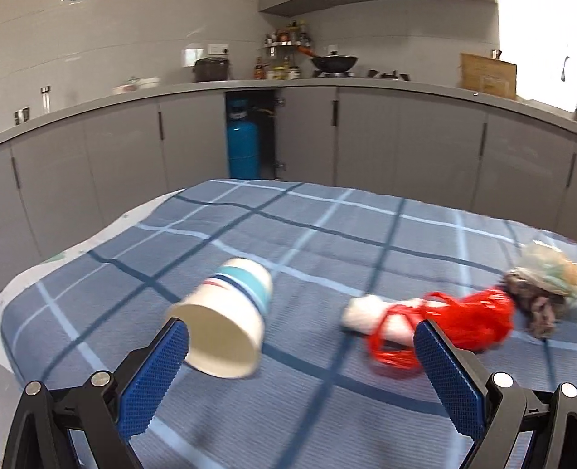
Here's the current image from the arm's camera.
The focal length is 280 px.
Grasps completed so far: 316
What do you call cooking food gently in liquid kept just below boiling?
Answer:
Simmering.
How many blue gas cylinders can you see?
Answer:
I can see one blue gas cylinder.
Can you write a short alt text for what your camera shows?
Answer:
A robot gripper reaches over a checked cloth with a tipped-over cup and a crumpled red bag on it.
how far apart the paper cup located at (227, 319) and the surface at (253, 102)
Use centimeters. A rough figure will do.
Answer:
190 centimeters.
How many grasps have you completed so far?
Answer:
I have completed 316 grasps so far.
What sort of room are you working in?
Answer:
A kitchen.
